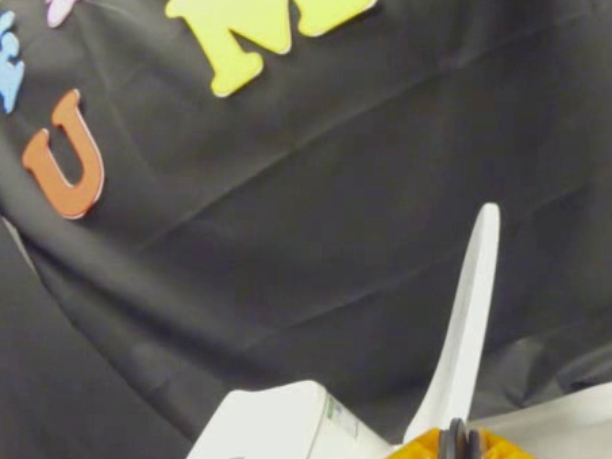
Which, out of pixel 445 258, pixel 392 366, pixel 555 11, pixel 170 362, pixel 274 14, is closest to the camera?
pixel 555 11

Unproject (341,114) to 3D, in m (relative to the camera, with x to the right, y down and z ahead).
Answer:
(0.061, -0.278, 0.895)

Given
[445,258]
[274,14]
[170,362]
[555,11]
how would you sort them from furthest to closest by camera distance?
[170,362], [445,258], [274,14], [555,11]

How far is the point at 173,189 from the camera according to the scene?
1.075 meters

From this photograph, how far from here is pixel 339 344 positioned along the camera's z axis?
3.755 ft

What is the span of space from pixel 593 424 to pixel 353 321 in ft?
2.454

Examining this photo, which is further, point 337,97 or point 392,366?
point 392,366

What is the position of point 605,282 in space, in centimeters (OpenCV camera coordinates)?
(73.1, 14.9, 88.2)

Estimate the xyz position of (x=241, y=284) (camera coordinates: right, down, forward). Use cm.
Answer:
(-17.6, 15.8, 113.7)

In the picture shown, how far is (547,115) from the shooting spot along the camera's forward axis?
78.7 cm

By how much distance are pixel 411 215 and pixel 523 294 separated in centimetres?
36.9

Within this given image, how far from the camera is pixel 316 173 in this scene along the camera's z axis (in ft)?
3.157

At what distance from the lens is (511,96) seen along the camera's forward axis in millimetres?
794

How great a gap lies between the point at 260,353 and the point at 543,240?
85.2 cm

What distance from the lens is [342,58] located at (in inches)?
33.24

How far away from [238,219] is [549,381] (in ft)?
3.293

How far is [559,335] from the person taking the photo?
994mm

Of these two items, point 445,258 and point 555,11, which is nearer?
point 555,11

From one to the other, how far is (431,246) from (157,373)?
974 mm

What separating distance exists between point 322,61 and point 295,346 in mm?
836

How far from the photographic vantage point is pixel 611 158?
0.772 meters

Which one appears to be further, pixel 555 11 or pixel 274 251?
pixel 274 251

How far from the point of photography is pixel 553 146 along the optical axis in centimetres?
80.9
